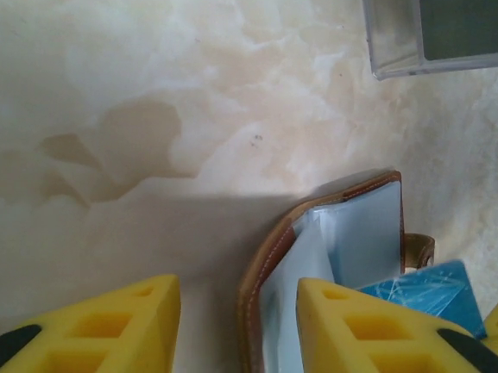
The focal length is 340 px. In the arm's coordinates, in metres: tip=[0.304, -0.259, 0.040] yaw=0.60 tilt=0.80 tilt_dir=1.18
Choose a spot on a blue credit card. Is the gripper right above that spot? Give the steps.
Blue credit card: pixel (431, 291)
Spot straight below the gripper: (188, 267)
Offset right in the picture ≈ 0.068 m
Offset up in the picture ≈ -0.010 m
Picture right, in the arm's axes = (cos(yaw), sin(yaw)) = (cos(0.60), sin(0.60)) = (0.825, 0.565)
Picture up, in the arm's axes = (-sin(yaw), cos(yaw)) = (-0.565, 0.825)
Move = offset right * picture right + offset up * picture up = 0.068 * (0.825, 0.565) + (-0.010) * (-0.565, 0.825) = (0.062, 0.030) m
Goal = tip + move = (0.304, -0.259) + (0.062, 0.030) = (0.366, -0.229) m
Distance to move = sqrt(0.062^2 + 0.030^2) = 0.069 m
Lined up (within 0.02 m)? 0.069 >= 0.02, so no
